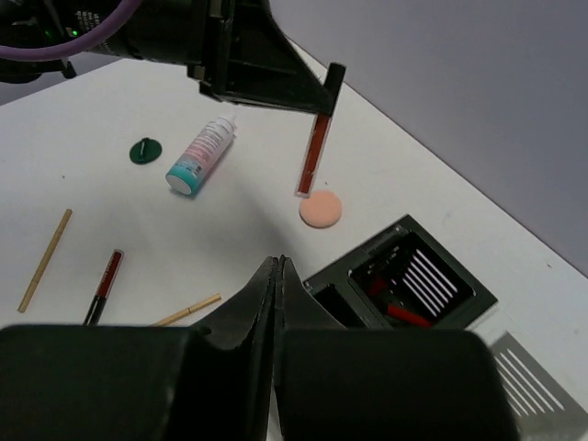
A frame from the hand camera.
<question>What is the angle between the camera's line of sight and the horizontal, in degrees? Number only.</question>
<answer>57</answer>
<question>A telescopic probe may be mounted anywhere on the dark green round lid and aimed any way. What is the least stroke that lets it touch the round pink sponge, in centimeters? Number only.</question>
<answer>24.8</answer>
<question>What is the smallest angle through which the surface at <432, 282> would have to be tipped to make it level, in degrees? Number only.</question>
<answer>89</answer>
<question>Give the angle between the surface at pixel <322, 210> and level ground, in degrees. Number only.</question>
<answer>2</answer>
